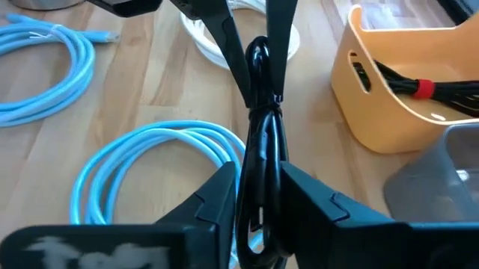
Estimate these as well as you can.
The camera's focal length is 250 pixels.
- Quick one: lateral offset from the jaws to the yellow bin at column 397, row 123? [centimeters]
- Best guess: 12.0 centimeters right.
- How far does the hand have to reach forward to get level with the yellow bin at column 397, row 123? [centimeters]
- Around 9.3 centimeters forward.
